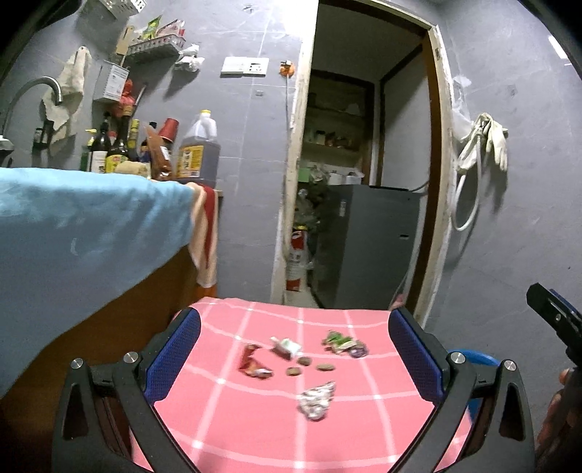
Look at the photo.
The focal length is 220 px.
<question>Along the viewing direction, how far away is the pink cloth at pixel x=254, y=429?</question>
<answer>The camera is 0.182m from the pink cloth at pixel x=254, y=429.</answer>
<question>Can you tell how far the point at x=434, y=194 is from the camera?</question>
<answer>Roughly 0.892m.</answer>
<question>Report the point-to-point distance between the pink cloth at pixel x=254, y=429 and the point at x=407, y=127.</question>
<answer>About 1.845m, straight-line.</answer>
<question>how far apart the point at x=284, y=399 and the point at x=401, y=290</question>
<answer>1.255m</answer>
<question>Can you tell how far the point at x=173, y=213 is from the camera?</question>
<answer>It's 0.334m away.</answer>
